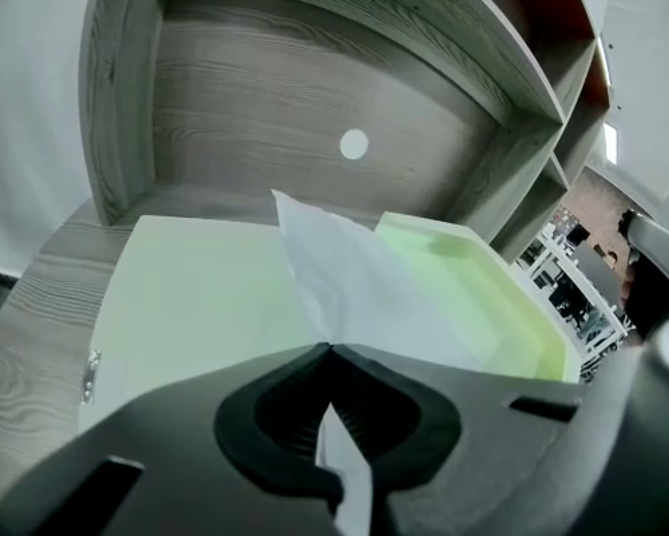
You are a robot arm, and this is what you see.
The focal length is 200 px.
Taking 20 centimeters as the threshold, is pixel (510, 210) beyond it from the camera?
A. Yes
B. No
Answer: A
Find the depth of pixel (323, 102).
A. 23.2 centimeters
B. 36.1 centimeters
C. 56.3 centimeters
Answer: A
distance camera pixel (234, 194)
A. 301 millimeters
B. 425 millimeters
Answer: A
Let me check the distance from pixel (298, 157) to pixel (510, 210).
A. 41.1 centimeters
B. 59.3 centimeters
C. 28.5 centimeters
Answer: A
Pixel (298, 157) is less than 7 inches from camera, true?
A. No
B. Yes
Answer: A
